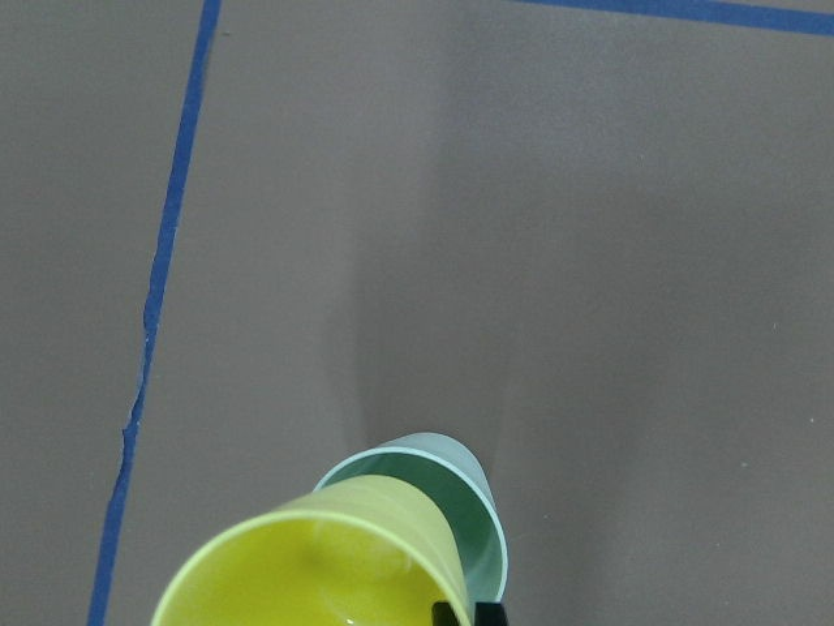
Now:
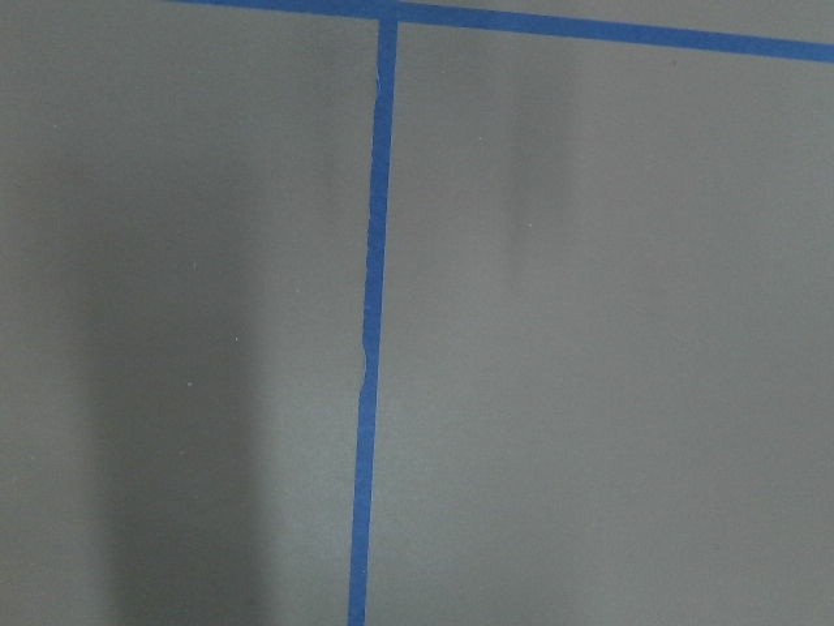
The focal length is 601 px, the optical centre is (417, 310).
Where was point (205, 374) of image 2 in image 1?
[764, 455]
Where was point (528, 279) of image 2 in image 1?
out of view
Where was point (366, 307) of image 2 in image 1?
out of view
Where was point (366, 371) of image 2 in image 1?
out of view
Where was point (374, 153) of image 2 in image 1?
out of view
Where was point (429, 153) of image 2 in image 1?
out of view
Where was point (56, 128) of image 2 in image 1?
[645, 160]
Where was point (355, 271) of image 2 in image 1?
out of view
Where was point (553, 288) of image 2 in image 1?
out of view
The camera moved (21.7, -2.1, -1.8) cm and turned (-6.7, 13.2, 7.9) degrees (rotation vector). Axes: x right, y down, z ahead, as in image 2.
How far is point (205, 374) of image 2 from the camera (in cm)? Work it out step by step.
In image 1: (764, 455)
Lens distortion: small
Corrected for the turn = (764, 455) rotated by (6.7, -13.2, -7.9) degrees = (605, 338)
Parallax in x = 605 - 205 = 400 px
Pixels from centre = 605 - 417 = 188 px
Depth = (focal length × move right - pixels from centre × move ahead) / parallax = (601 × 21.7 - 188 × (-1.8)) / 400 = (13041.7 - (-338.4)) / 400 = 13380.1 / 400 = 33.5 cm
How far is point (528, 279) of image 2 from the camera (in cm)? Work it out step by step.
In image 1: out of view, so can't triangulate
Estimated depth ≈ 34.5 cm
